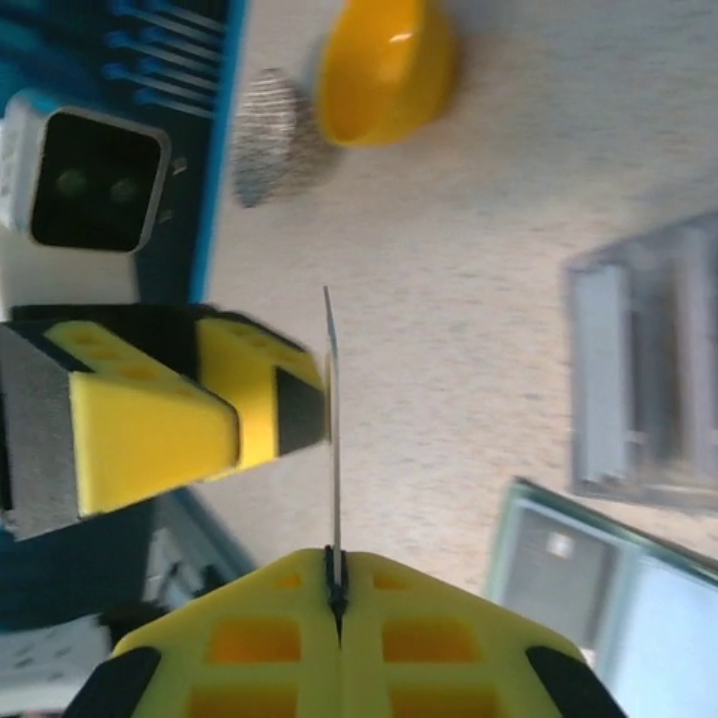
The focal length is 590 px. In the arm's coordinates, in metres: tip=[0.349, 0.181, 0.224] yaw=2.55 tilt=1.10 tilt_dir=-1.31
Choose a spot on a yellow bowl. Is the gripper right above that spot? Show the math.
Yellow bowl: at (388, 68)
Going straight down, the gripper lands: right of the picture
Gap right in the picture: about -0.209 m
Gap up in the picture: about 0.296 m
Picture right, in the arm's axes = (cos(yaw), sin(yaw)) = (cos(2.55), sin(2.55)) = (-0.830, 0.558)
Picture up, in the arm's axes = (-sin(yaw), cos(yaw)) = (-0.558, -0.830)
Move = gap right * picture right + gap up * picture up = -0.209 * (-0.830, 0.558) + 0.296 * (-0.558, -0.830) = (0.008, -0.362) m
Target = tip + move = (0.349, 0.181) + (0.008, -0.362) = (0.357, -0.181) m
Distance to move = sqrt(0.008^2 + (-0.362)^2) = 0.362 m
Lined up (within 0.02 m)? 0.362 >= 0.02, so no
